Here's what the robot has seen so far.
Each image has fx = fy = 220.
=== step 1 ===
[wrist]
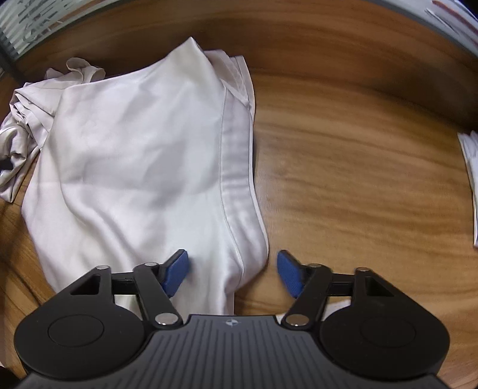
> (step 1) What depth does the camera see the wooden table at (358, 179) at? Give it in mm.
177 millimeters
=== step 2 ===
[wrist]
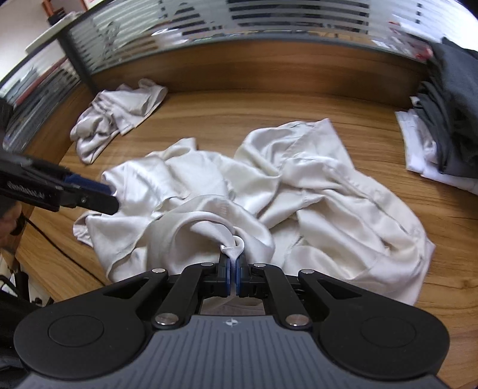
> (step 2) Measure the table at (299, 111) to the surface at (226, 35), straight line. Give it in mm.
232 millimeters
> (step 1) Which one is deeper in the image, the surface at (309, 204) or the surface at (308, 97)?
The surface at (308, 97)
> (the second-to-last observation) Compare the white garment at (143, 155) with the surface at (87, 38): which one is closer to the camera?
The white garment at (143, 155)
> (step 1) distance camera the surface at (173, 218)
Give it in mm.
151 millimeters
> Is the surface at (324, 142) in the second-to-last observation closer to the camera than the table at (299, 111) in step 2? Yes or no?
Yes
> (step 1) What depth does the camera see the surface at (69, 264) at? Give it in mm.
135 millimeters
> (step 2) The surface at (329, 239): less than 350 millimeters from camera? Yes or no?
Yes
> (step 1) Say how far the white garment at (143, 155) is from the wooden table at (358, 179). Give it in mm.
181 millimeters
